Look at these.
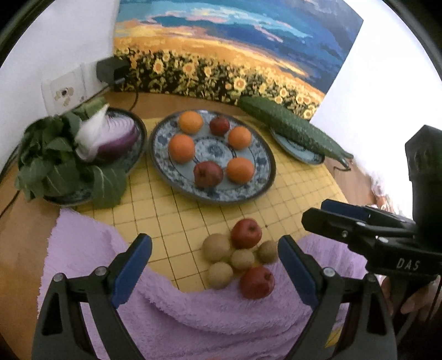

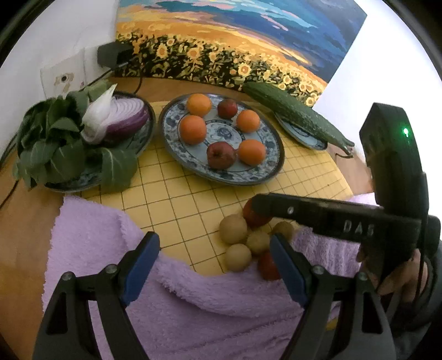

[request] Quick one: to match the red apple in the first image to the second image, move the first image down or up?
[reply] up
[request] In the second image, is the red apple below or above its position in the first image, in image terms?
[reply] above
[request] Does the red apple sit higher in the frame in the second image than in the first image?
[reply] yes
